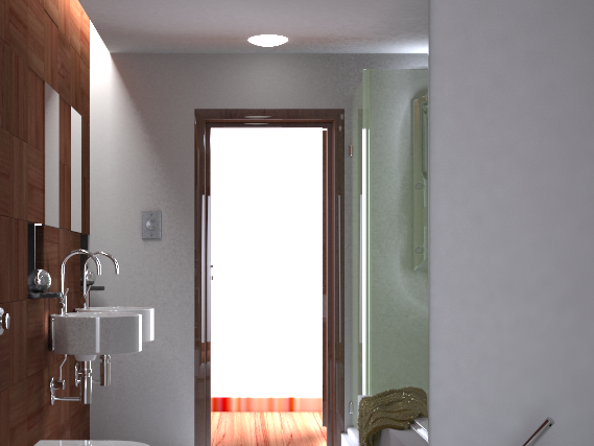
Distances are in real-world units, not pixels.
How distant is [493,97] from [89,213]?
1.30 meters

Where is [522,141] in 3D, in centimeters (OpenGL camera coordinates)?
(70, 25, -293)

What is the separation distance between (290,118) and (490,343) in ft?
3.04

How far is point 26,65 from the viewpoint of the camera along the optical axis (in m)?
2.82

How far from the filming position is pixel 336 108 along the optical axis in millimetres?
2878

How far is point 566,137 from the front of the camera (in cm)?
294

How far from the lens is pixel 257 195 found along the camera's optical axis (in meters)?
2.85

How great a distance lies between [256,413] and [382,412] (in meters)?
0.39

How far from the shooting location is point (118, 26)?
285cm

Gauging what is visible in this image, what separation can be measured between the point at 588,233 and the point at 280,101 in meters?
1.04

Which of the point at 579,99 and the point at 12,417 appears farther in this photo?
the point at 579,99

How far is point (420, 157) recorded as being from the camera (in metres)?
2.89

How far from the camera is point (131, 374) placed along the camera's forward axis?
2.80 meters

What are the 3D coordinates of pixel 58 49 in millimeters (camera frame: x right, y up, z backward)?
(-732, 533, -2834)

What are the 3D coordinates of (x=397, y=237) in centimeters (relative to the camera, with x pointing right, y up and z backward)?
(31, -5, -287)

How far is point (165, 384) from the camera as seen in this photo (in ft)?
9.20

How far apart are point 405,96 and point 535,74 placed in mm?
411

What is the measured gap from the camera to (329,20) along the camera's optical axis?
2891mm

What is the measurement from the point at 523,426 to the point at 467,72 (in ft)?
3.64
